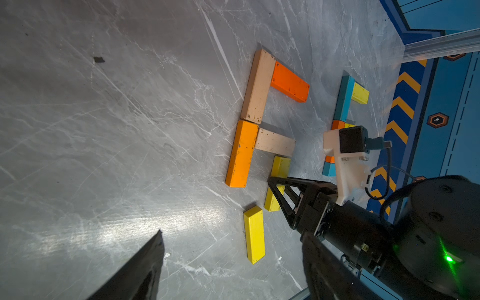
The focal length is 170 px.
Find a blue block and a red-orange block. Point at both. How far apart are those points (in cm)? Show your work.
Blue block: at (344, 98), depth ≈ 36.4 cm
Red-orange block: at (289, 81), depth ≈ 26.0 cm
Difference in the image plane ≈ 15.2 cm
Depth difference = 36.4 - 26.0 = 10.4 cm
Total distance = sqrt(difference in the image plane^2 + depth difference^2) = sqrt(15.2^2 + 10.4^2) = 18.4 cm
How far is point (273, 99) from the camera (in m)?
0.266
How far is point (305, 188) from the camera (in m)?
0.231
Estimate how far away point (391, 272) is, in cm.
15.9
